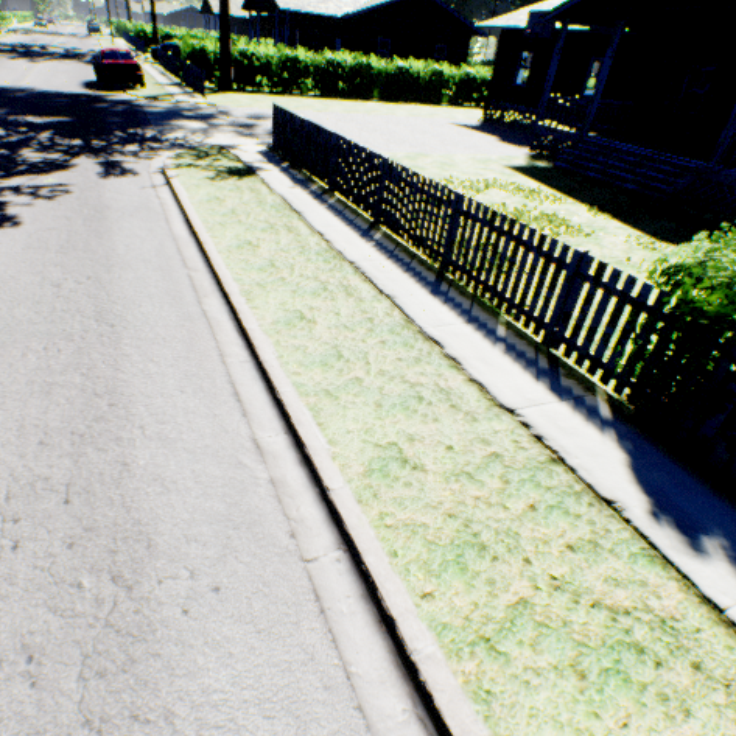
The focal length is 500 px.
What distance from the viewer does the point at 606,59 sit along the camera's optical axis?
57.3 ft

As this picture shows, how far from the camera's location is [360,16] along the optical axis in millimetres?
35846

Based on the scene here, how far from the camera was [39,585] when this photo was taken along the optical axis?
3.02 metres

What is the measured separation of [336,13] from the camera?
34983 mm

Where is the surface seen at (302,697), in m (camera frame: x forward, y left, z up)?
(2.71, 0.37, -1.82)

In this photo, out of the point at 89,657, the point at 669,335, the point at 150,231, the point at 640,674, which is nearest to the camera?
the point at 89,657

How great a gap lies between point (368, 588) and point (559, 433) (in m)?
2.54

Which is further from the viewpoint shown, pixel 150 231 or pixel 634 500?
pixel 150 231

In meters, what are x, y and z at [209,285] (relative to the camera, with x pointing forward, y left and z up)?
(6.96, 2.26, 1.16)

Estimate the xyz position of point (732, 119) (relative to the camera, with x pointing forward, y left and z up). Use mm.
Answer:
(14380, -10043, 6884)

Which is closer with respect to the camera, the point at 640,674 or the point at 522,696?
the point at 522,696

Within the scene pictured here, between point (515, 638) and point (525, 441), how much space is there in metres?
1.98

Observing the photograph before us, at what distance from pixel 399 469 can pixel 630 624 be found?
1871 millimetres

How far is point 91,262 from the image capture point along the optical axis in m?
7.13

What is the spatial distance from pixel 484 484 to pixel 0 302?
5942 millimetres

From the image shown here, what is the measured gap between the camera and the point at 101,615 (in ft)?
9.59

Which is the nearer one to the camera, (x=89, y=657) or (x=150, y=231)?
(x=89, y=657)

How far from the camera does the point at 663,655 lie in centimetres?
309

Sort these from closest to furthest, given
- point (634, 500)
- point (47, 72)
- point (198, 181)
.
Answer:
point (634, 500) < point (198, 181) < point (47, 72)

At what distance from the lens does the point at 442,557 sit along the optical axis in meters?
3.48

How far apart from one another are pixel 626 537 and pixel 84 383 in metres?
4.95

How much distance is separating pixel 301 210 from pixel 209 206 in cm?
180

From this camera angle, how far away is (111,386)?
15.7ft
